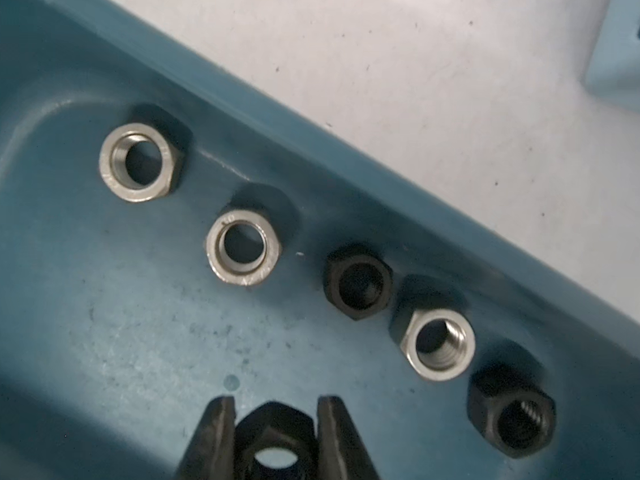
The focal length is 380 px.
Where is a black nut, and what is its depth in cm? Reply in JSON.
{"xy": [511, 412], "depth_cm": 13.3}
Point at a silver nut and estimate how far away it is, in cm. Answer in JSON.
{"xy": [127, 136], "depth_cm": 12.2}
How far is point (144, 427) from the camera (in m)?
0.14
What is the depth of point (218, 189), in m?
0.13
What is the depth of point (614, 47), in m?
0.12
